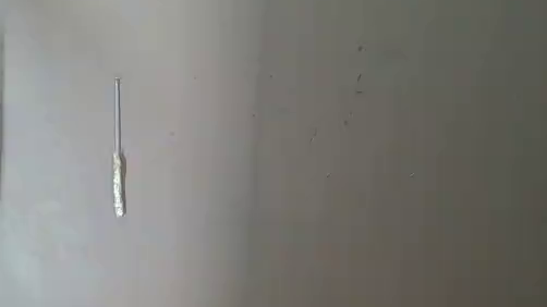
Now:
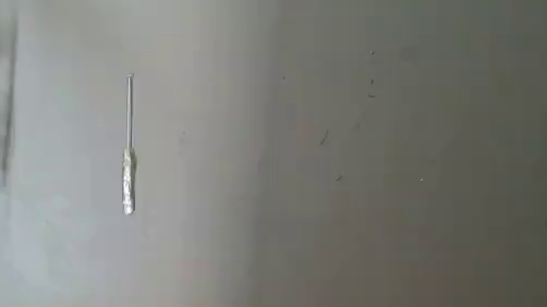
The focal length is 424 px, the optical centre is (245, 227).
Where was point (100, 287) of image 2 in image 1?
[95, 293]
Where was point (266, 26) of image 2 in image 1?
[250, 28]
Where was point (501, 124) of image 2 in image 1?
[490, 119]
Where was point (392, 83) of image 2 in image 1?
[379, 81]
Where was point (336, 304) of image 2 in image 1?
[329, 303]
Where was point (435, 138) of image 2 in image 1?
[423, 135]
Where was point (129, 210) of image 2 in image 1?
[119, 213]
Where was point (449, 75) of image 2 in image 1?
[435, 71]
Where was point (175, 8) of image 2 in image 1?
[160, 13]
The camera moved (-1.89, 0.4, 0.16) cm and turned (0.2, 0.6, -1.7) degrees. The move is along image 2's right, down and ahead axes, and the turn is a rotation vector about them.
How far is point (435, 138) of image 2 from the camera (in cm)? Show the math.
Same point in image 1: (423, 135)
Lens distortion: small
Without the rotation = (423, 135) rotated by (-0.2, -0.6, 1.7) degrees = (420, 142)
Parallax in x = 420 - 435 = -15 px
Pixels from centre = 420 - 245 = 175 px
Depth = (focal length * move right - pixels from centre * move ahead) / parallax = (424 * (-1.89) - 175 * 0.16) / (-15) = (-801.36 - 28) / (-15) = -829.36 / (-15) = 55.3 cm
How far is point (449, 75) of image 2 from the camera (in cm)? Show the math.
Same point in image 1: (435, 71)
Lens distortion: small
Without the rotation = (435, 71) rotated by (-0.2, -0.6, 1.7) degrees = (434, 79)
Parallax in x = 434 - 449 = -15 px
Pixels from centre = 434 - 245 = 189 px
Depth = (focal length * move right - pixels from centre * move ahead) / parallax = (424 * (-1.89) - 189 * 0.16) / (-15) = (-801.36 - 30.24) / (-15) = -831.6 / (-15) = 55.4 cm
